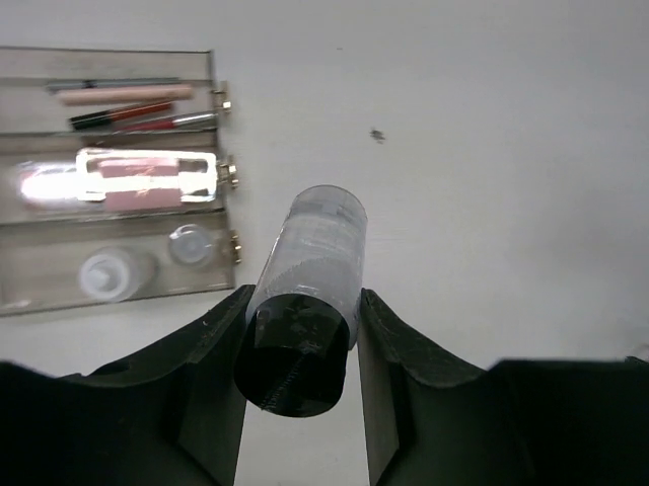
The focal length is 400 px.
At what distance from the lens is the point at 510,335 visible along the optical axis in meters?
0.55

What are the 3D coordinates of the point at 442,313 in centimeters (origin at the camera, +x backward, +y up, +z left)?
(-51.9, -8.4, -16.0)

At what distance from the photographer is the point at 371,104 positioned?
50.1 cm

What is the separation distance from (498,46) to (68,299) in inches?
24.87

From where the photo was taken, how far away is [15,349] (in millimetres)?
390

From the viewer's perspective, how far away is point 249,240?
0.46 metres

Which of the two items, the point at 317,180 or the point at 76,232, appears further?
the point at 317,180

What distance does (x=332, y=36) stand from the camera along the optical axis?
0.49 m

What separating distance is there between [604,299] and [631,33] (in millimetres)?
423

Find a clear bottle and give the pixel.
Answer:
(315, 243)

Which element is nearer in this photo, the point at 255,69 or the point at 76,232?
the point at 76,232

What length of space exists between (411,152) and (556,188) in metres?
0.24

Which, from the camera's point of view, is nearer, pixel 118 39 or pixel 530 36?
pixel 118 39

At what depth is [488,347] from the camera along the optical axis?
21.13 inches

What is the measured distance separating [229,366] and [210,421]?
0.01 m

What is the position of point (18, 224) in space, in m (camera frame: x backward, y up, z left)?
(-0.390, 0.025, 0.300)

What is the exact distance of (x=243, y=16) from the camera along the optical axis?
1.509 feet

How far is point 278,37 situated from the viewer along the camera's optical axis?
47.0cm
